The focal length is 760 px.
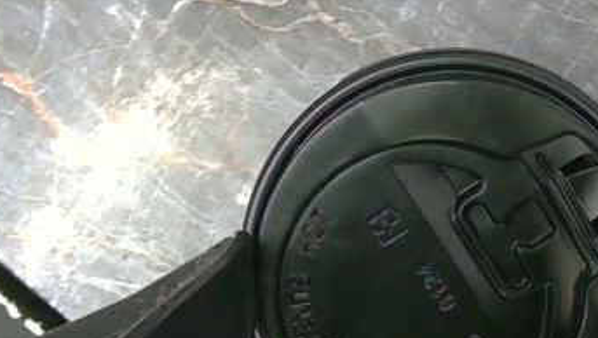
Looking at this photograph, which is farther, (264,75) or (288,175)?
(264,75)

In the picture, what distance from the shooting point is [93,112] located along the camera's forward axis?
0.868 ft

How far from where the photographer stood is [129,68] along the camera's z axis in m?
0.262

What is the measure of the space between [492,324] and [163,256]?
0.482ft

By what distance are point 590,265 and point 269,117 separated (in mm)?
140

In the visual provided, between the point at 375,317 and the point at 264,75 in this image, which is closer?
the point at 375,317

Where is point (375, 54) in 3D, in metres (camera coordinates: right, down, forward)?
(0.026, -0.037, 0.248)

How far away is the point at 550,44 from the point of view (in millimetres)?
238

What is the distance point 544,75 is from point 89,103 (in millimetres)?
169

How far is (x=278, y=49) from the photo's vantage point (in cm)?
25.3

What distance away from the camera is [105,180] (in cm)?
26.5

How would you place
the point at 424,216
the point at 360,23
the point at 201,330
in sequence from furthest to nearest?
the point at 360,23, the point at 424,216, the point at 201,330

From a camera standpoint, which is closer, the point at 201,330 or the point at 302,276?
the point at 201,330

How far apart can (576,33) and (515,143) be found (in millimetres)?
118

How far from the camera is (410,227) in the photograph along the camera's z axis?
0.143 m

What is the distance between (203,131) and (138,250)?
0.045 meters

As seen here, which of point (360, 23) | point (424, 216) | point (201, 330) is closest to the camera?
point (201, 330)

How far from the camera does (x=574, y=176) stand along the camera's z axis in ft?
0.445

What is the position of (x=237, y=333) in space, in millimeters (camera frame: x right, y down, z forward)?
(-10, 29, 136)

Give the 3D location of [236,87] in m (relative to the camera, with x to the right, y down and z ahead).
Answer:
(-0.019, -0.027, 0.256)

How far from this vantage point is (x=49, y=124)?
26.7 centimetres

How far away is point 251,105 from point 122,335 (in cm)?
16.2

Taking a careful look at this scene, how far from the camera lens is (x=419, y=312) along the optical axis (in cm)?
14.4
